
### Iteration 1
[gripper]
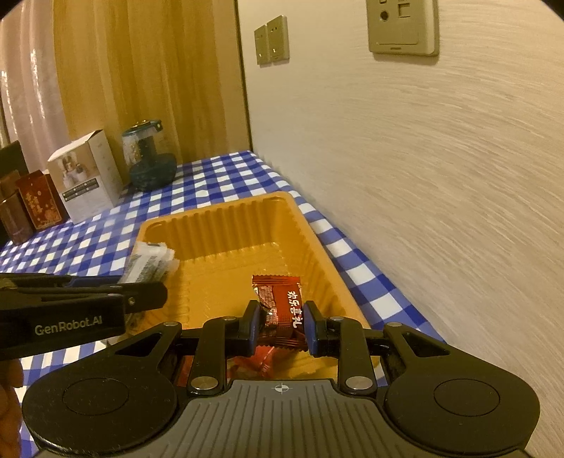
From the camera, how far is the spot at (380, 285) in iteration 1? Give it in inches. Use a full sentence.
The spot at (380, 285) in iteration 1 has a depth from the camera of 11.5 inches.

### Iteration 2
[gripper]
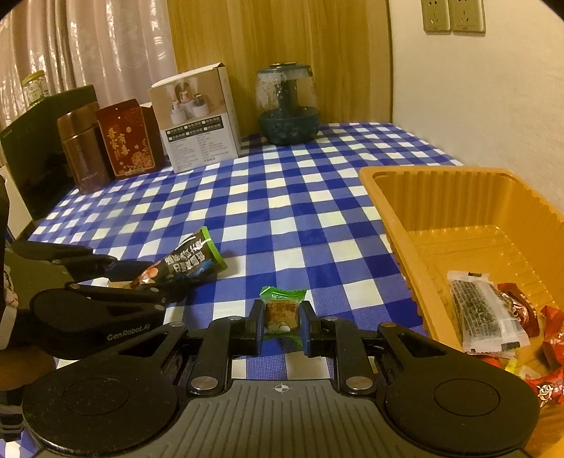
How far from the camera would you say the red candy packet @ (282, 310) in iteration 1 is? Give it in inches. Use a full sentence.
The red candy packet @ (282, 310) in iteration 1 sits 5.6 inches from the camera.
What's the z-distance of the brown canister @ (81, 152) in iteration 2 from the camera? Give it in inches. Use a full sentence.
The brown canister @ (81, 152) in iteration 2 is at a depth of 16.4 inches.
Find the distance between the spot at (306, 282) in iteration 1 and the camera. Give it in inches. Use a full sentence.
The spot at (306, 282) in iteration 1 has a depth from the camera of 10.8 inches.
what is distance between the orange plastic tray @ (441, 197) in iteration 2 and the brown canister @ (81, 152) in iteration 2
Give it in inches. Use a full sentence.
The straight-line distance between the orange plastic tray @ (441, 197) in iteration 2 and the brown canister @ (81, 152) in iteration 2 is 25.0 inches.
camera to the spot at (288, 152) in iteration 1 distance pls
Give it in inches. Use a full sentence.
Seen from the camera, the spot at (288, 152) in iteration 1 lies at a depth of 19.5 inches.
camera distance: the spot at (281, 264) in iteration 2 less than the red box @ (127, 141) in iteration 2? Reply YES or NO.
YES
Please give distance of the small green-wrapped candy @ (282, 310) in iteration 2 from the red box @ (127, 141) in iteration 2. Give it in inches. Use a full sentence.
The real-world distance between the small green-wrapped candy @ (282, 310) in iteration 2 and the red box @ (127, 141) in iteration 2 is approximately 19.8 inches.
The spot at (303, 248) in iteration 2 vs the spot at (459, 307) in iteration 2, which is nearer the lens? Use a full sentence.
Of the two, the spot at (303, 248) in iteration 2 and the spot at (459, 307) in iteration 2, the one nearest the camera is the spot at (459, 307) in iteration 2.
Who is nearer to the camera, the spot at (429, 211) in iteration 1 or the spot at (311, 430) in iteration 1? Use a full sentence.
Of the spot at (429, 211) in iteration 1 and the spot at (311, 430) in iteration 1, the shallower in depth is the spot at (311, 430) in iteration 1.
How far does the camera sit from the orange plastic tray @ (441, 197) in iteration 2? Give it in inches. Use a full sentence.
Relative to the camera, the orange plastic tray @ (441, 197) in iteration 2 sits at a depth of 9.3 inches.
